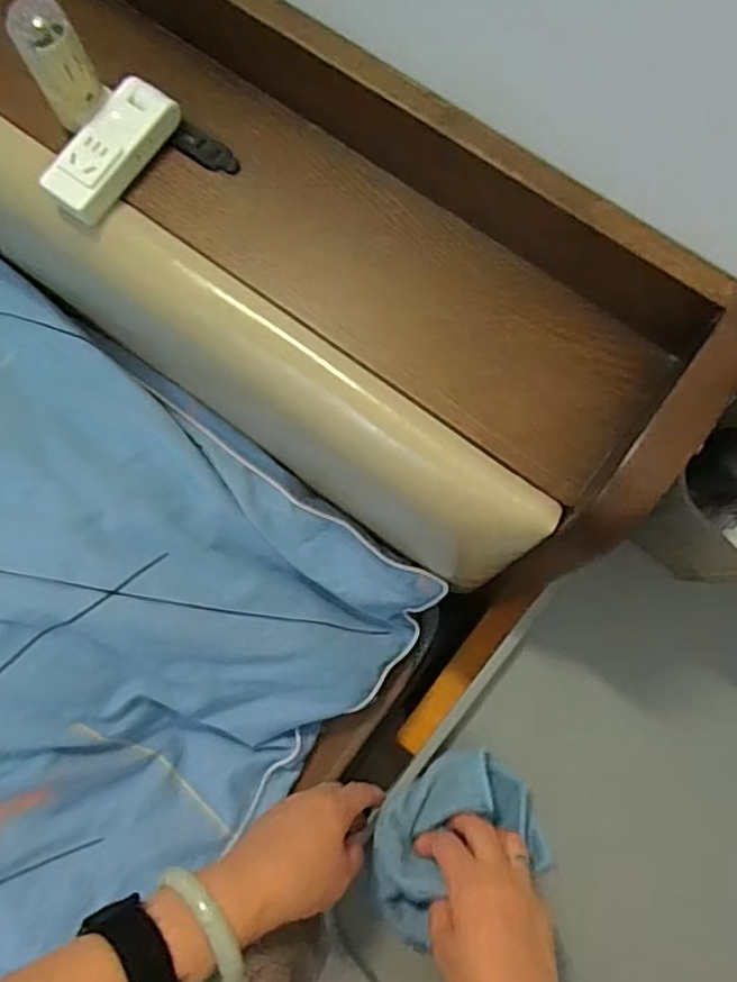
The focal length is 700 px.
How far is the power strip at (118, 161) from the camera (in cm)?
43.5
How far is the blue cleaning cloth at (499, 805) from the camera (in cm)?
48.6
